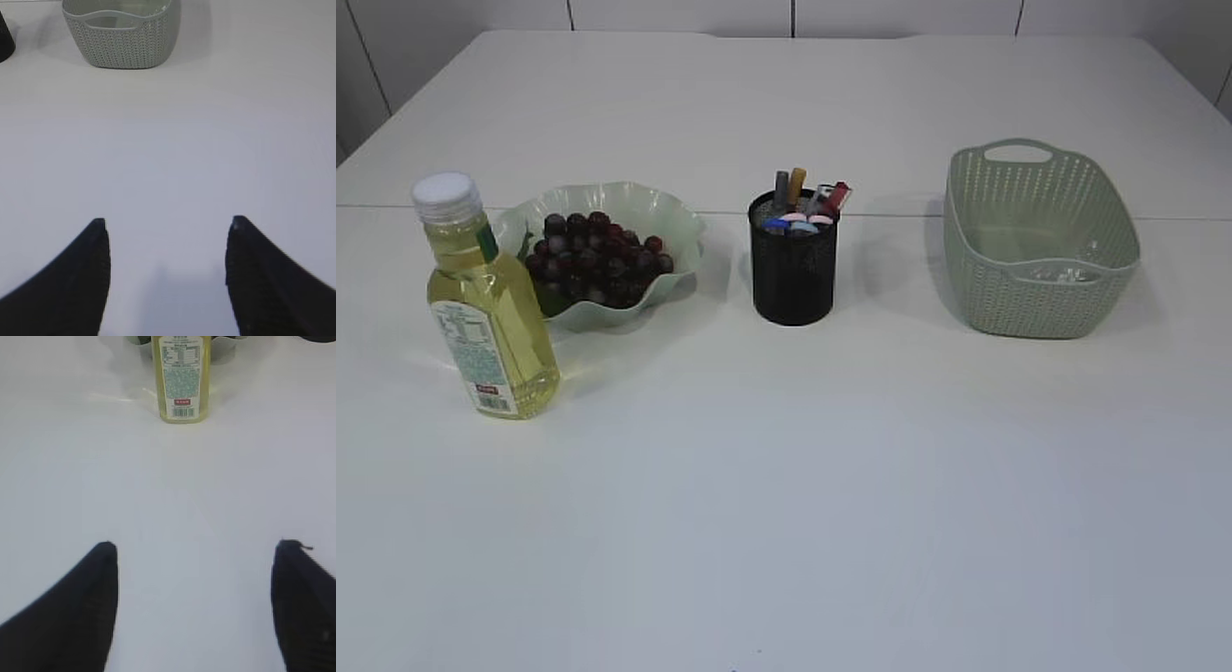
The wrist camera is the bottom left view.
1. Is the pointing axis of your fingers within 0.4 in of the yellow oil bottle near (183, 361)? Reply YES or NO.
NO
